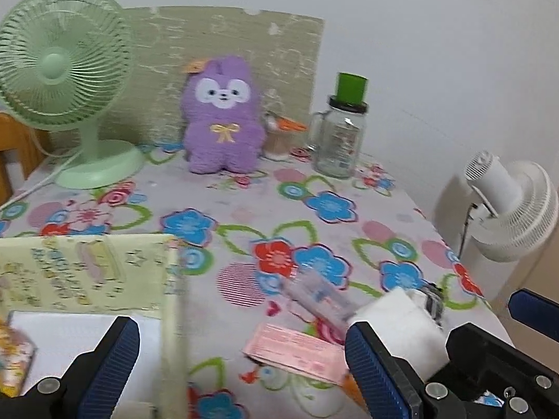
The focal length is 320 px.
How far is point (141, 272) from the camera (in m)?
0.250
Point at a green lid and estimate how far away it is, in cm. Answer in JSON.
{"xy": [351, 89], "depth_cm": 46.9}
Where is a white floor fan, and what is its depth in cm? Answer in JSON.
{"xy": [513, 205], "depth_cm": 56.4}
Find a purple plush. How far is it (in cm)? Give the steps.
Location: (224, 118)
Edges: (185, 118), (260, 113)
Size in the image = √((260 − 185)² + (118 − 113)²) = 75 px
Real size ≈ 12.8 cm
Distance = focal length × real size / size in the image = 320 × 12.8 / 75 = 54.6 cm
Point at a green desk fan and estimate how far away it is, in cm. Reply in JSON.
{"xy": [63, 80], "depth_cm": 33.3}
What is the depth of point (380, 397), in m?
0.079
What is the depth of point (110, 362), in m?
0.088
